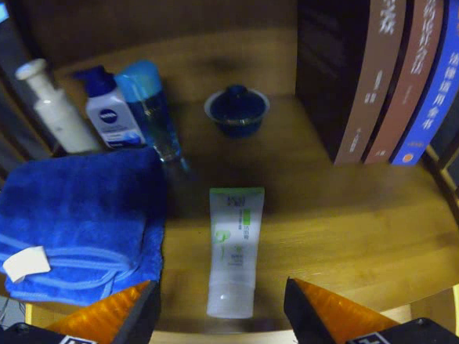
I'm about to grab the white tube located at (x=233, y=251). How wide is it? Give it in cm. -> 4.0 centimetres
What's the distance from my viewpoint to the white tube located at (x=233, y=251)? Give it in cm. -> 22.0 centimetres
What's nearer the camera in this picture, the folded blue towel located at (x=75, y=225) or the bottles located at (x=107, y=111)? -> the folded blue towel
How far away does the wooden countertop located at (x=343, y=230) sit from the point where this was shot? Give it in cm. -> 22.6 centimetres
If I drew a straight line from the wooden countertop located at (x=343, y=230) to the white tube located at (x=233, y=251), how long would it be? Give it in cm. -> 10.9 centimetres
